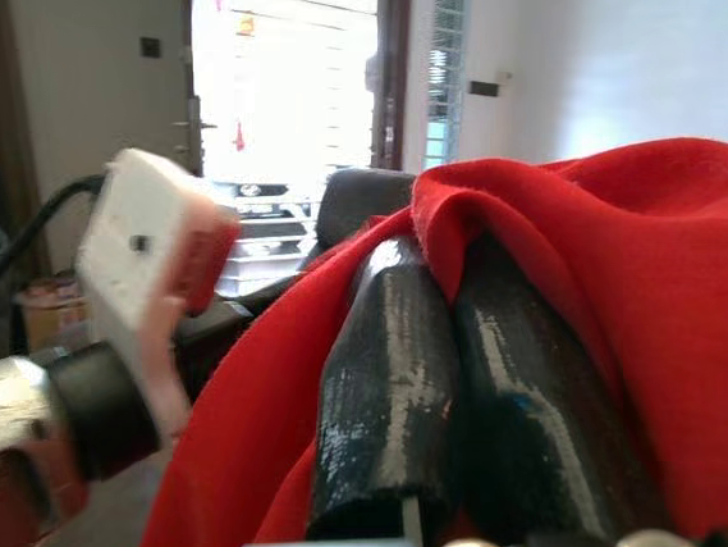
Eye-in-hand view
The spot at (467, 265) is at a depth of 0.069 meters.
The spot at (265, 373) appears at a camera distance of 0.092 meters.
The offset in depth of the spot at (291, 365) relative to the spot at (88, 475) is -0.083 meters.
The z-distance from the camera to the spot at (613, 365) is 0.063 meters.
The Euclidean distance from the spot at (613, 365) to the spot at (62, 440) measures 0.167 meters.
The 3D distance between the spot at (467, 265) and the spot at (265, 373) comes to 0.043 meters.
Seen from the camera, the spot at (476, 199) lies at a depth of 0.071 meters.
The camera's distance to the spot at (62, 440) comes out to 0.164 meters.
